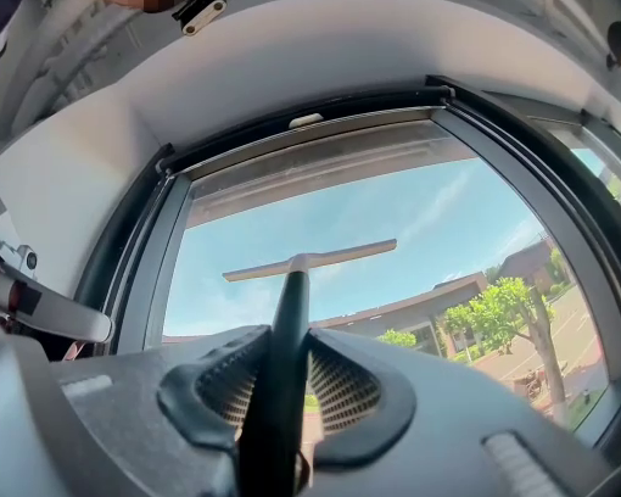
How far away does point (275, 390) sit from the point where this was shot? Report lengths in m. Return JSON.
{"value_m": 0.083}
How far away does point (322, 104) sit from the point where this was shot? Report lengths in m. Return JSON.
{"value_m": 0.344}
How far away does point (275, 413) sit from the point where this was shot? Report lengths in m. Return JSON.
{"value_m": 0.072}
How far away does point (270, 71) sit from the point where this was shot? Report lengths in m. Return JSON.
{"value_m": 0.346}
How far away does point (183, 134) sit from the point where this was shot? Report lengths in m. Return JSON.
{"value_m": 0.412}
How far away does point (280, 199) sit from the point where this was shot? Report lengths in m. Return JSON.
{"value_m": 0.411}
